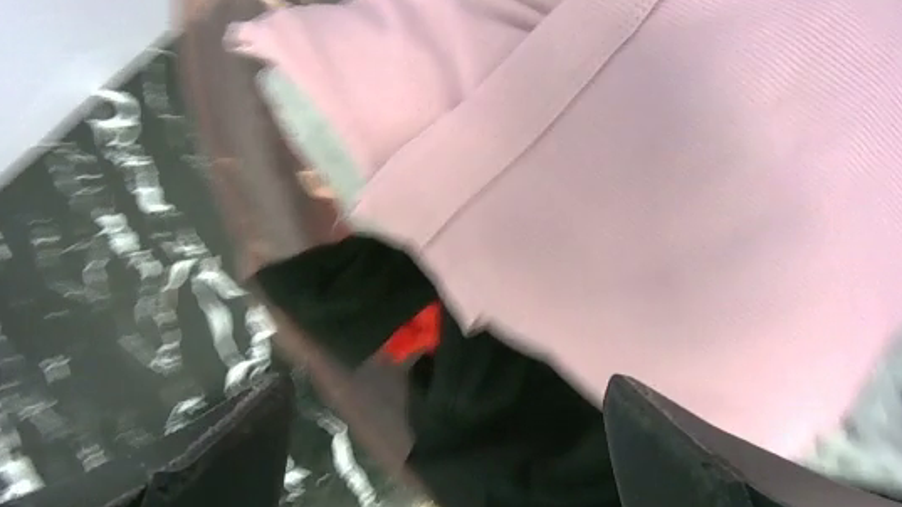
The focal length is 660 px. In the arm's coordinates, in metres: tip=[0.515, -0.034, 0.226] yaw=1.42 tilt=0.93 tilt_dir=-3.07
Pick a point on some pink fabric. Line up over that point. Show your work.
Pink fabric: at (669, 131)
Spot straight below the gripper: (524, 365)
Offset right in the image ≈ 0.051 m
Offset up in the image ≈ 0.071 m
Image right, in the arm's axes = (cos(yaw), sin(yaw)) = (cos(1.42), sin(1.42)) = (0.150, 0.989)
Image up, in the arm's axes = (-sin(yaw), cos(yaw)) = (-0.989, 0.150)
Move = offset right × image right + offset up × image up = 0.051 × (0.150, 0.989) + 0.071 × (-0.989, 0.150) = (-0.063, 0.061) m
Goal = tip + move = (0.515, -0.034) + (-0.063, 0.061) = (0.452, 0.027) m
Length of the move = √((-0.063)² + 0.061²) = 0.088 m
Lined up before the move (within 0.02 m)? 0.088 ≥ 0.02, so no
